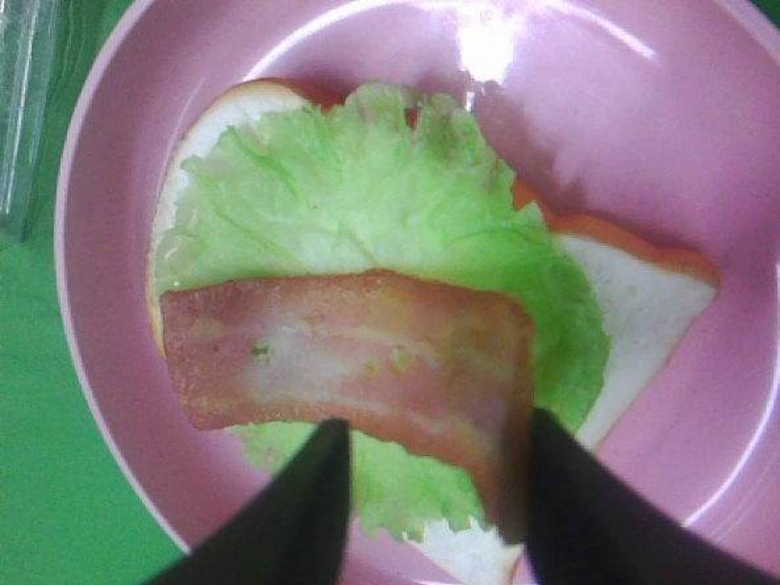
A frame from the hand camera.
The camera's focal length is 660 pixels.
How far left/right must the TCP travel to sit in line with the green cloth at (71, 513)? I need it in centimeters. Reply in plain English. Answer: Centering the tool tip on the green cloth at (71, 513) calls for a sideways translation of 13.8 cm to the left.
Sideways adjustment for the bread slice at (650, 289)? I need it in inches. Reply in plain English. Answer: The off-center distance of the bread slice at (650, 289) from the gripper centerline is 2.0 in to the right.
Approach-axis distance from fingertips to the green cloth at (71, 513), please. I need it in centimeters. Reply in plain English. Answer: Only counting the approach direction, the green cloth at (71, 513) is forward of the fingertip plane by 11.9 cm.
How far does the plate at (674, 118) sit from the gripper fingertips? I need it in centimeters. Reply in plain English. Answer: Right now, the plate at (674, 118) is 9.3 cm from the gripper tips.
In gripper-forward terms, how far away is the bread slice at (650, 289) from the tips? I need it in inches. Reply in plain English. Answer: Only counting the approach direction, the bread slice at (650, 289) is forward of the fingertip plane by 1.2 in.
